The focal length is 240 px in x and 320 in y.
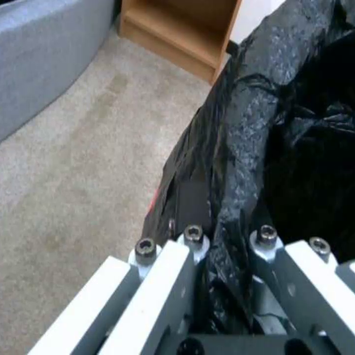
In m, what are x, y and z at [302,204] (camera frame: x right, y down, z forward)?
(0.119, 0.019, 0.221)

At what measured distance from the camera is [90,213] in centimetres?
49.9

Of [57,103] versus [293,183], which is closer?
[293,183]

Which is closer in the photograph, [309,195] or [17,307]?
[309,195]

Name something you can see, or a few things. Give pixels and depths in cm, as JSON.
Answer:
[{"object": "bag", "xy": [301, 123], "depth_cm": 18.2}]

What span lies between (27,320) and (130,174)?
0.954 feet

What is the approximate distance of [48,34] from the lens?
535 mm

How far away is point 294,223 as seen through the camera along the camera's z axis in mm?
229

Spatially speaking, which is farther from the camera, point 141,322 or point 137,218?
point 137,218

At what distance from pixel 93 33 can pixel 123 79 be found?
12.9cm

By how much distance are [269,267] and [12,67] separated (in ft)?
1.822

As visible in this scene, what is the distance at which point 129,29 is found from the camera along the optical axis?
3.014 ft

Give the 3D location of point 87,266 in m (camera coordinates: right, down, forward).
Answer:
(-0.161, 0.120, 0.440)

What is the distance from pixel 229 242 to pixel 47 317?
39.1cm

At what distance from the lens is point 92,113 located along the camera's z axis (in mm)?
657

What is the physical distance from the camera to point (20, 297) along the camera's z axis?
1.270 ft

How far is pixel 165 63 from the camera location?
92.0 centimetres

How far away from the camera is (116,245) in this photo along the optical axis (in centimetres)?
47.8
